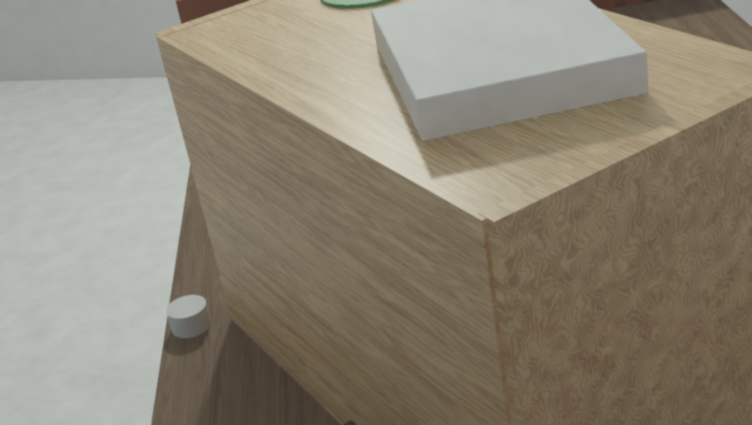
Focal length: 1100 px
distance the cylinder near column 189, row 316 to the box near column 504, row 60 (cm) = 53.9
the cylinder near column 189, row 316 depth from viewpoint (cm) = 117.2
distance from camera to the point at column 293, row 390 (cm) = 107.7
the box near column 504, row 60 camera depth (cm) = 77.3
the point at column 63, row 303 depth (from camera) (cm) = 266.3
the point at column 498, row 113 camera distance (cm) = 75.2
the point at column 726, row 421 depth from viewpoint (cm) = 85.4
